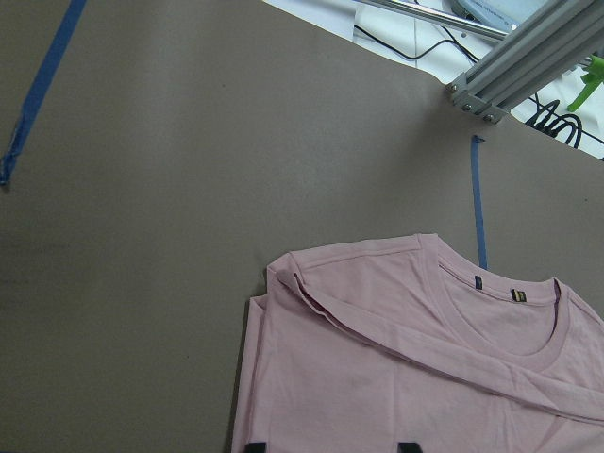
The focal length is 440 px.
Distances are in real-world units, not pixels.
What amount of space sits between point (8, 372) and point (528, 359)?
1.335ft

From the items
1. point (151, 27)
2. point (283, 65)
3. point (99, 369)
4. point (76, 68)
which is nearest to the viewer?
point (99, 369)

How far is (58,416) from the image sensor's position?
0.239 meters

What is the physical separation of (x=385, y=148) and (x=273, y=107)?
0.385 feet

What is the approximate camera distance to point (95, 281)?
0.272m

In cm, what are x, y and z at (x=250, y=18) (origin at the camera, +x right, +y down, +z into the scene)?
(-4.8, -19.6, 40.7)

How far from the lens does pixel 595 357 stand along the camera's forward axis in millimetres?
447

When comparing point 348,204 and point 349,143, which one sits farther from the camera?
point 349,143

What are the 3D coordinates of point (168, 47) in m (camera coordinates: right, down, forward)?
(-0.109, -0.148, 0.357)

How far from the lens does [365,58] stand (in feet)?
1.506

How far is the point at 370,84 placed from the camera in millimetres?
447

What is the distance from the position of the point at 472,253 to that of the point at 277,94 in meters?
0.237

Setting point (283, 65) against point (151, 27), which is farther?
point (283, 65)

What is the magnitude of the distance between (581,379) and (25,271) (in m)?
0.483

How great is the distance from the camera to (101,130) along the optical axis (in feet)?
1.009

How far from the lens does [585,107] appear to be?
2.837 ft

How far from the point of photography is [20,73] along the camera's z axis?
29.7 cm

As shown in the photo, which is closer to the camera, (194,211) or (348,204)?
(194,211)

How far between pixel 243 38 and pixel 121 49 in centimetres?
10.9

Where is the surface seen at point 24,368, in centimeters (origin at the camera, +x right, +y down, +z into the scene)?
(-15.3, 7.7, 24.0)

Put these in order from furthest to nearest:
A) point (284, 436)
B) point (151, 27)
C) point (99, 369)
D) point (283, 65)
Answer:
1. point (283, 65)
2. point (151, 27)
3. point (284, 436)
4. point (99, 369)

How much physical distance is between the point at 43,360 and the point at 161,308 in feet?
0.230

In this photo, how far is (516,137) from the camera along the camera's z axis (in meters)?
0.528
